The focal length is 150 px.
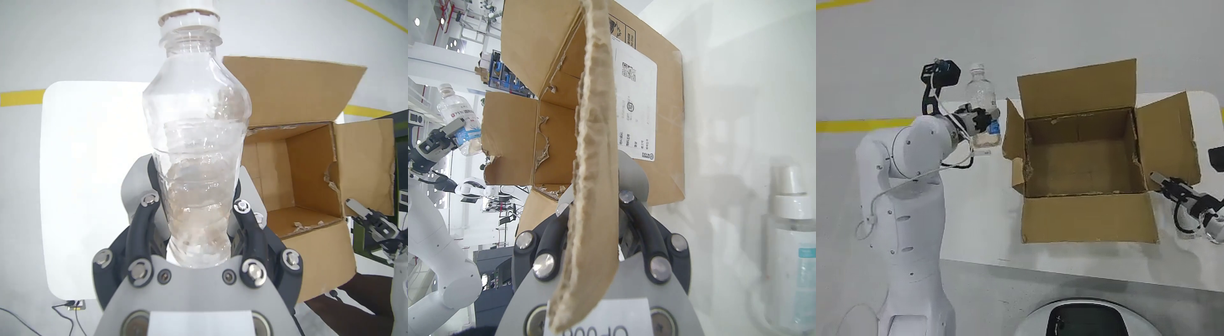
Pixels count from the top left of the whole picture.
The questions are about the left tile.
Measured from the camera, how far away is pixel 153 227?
7.8 cm

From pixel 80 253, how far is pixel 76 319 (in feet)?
3.294

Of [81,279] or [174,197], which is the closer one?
[174,197]

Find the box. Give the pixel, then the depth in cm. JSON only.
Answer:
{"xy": [319, 255], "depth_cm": 29.8}

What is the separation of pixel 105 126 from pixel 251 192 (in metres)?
0.438

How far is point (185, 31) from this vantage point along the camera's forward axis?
70mm

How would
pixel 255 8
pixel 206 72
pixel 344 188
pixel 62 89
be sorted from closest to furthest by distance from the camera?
pixel 206 72 → pixel 344 188 → pixel 62 89 → pixel 255 8

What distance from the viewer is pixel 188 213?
0.307 ft

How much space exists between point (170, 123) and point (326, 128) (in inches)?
16.78

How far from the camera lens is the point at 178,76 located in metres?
0.071

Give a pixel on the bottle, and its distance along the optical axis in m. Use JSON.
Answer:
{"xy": [195, 133], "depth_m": 0.075}

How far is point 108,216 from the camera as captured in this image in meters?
0.398

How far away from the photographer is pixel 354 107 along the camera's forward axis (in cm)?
133.1

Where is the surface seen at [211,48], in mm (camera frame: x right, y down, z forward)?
(6, -62, 76)

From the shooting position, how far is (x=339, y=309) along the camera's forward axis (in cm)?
65.1

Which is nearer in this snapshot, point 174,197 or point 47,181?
point 174,197

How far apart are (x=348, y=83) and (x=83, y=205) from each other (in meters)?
0.663

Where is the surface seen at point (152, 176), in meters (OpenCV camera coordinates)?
(-0.031, 0.005, 0.100)

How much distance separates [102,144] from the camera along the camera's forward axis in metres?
0.402
